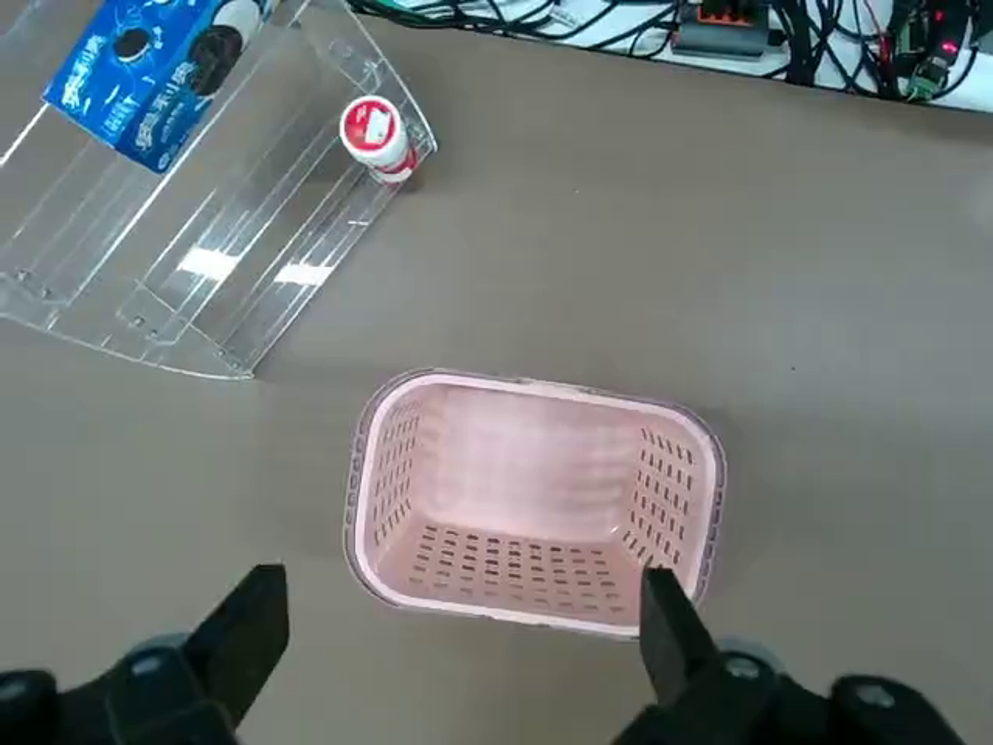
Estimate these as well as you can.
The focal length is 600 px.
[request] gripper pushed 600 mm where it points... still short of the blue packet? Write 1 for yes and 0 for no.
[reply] 0
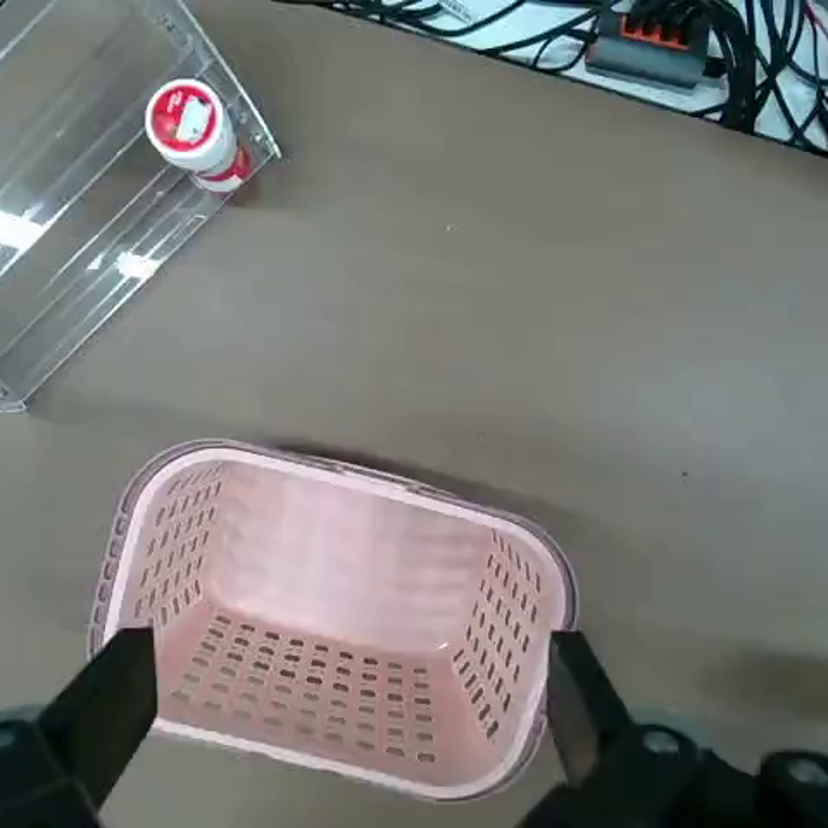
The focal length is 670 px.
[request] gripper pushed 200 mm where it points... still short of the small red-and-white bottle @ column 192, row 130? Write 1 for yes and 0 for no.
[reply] 1
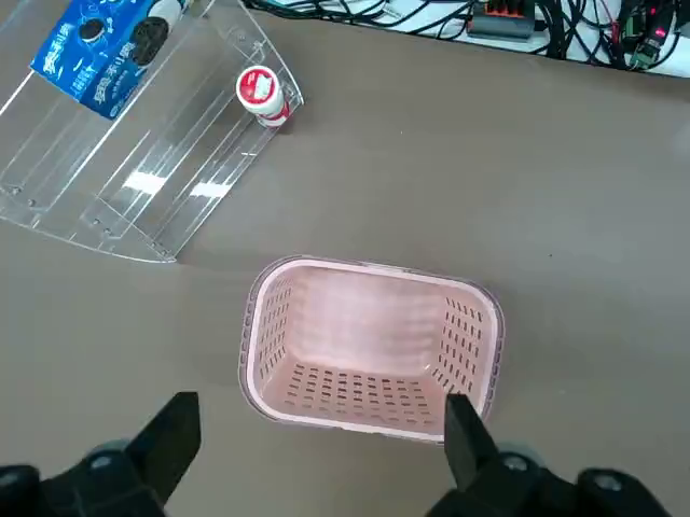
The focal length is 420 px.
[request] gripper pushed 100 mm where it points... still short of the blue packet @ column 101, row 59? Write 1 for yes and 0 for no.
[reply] 1
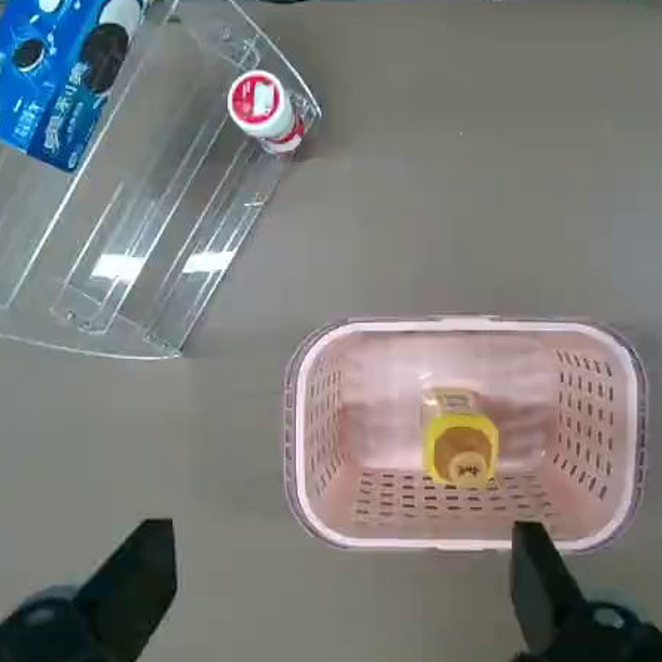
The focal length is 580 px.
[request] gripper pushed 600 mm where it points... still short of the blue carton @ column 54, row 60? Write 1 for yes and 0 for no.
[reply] 0
